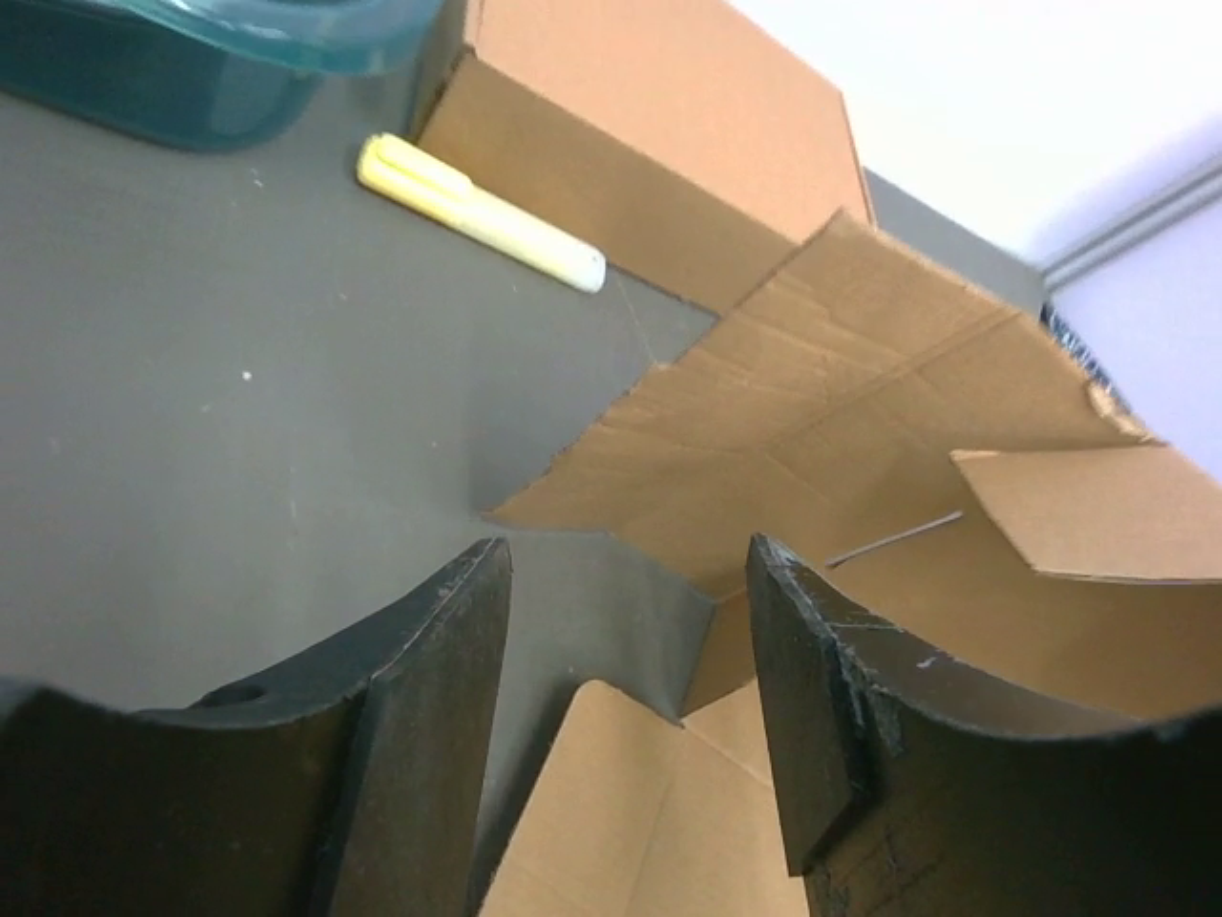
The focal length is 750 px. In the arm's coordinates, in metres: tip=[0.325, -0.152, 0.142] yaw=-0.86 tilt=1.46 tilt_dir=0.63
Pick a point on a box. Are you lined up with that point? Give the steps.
Box: at (652, 125)
Spot straight below the gripper: (399, 691)
Error right in the image: about 0.050 m
Error up in the image: about 0.250 m
Image right, in the arm's axes = (cos(yaw), sin(yaw)) = (cos(-0.86), sin(-0.86)) = (0.652, -0.758)
Image up, in the arm's axes = (-sin(yaw), cos(yaw)) = (0.758, 0.652)
Move = error right * image right + error up * image up = 0.050 * (0.652, -0.758) + 0.250 * (0.758, 0.652) = (0.222, 0.125) m
Target = tip + move = (0.325, -0.152) + (0.222, 0.125) = (0.547, -0.027) m
Distance to move = sqrt(0.222^2 + 0.125^2) = 0.255 m
Lined up (within 0.02 m)? 0.255 >= 0.02, so no
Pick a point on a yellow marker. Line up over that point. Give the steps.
Yellow marker: at (392, 167)
Spot straight below the gripper: (399, 691)
Error right in the image: about -0.046 m
Error up in the image: about 0.199 m
Image right, in the arm's axes = (cos(yaw), sin(yaw)) = (cos(-0.86), sin(-0.86)) = (0.652, -0.758)
Image up, in the arm's axes = (-sin(yaw), cos(yaw)) = (0.758, 0.652)
Move = error right * image right + error up * image up = -0.046 * (0.652, -0.758) + 0.199 * (0.758, 0.652) = (0.121, 0.165) m
Target = tip + move = (0.325, -0.152) + (0.121, 0.165) = (0.446, 0.013) m
Distance to move = sqrt(0.121^2 + 0.165^2) = 0.205 m
Already lined up (within 0.02 m)? 0.205 >= 0.02, so no
